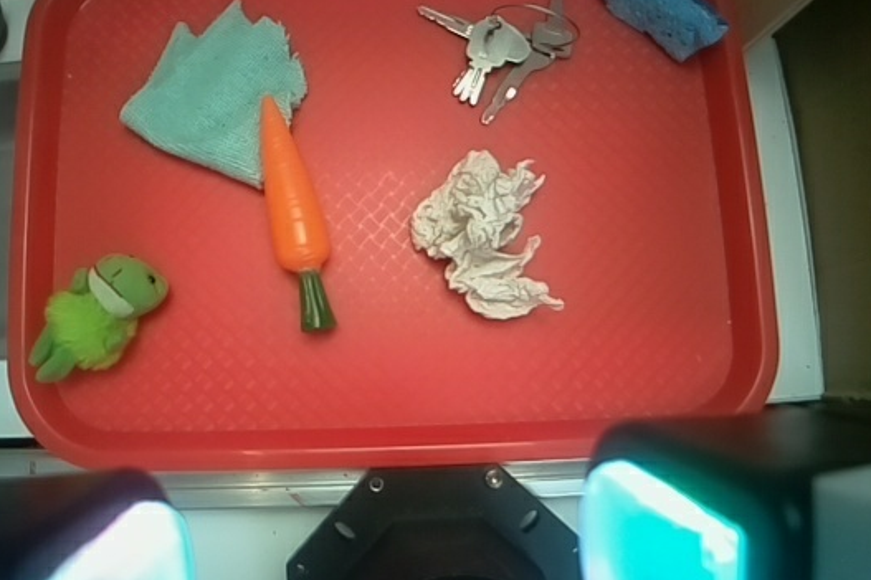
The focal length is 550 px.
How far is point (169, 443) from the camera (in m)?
0.275
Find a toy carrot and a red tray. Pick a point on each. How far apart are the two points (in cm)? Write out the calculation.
Toy carrot: at (293, 207), depth ≈ 27.2 cm
Red tray: at (384, 420), depth ≈ 28.5 cm
Gap across the image ≈ 11.8 cm
Depth gap = 28.5 - 27.2 = 1.3 cm
Distance = √(gap across the image² + depth gap²) = √(11.8² + 1.3²) = 11.9 cm
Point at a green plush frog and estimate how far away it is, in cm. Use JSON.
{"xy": [96, 313], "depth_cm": 25.9}
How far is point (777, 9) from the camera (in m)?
0.262
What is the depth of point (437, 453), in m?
0.269
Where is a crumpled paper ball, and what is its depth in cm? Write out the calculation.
Location: (485, 232)
Edges: (469, 153), (494, 319)
Apparent size = √((494 - 469)² + (319 - 153)²) = 168 px
Physical size ≈ 8.5 cm
Distance = focal length · physical size / apparent size = 550 · 8.5 / 168 = 27.8 cm
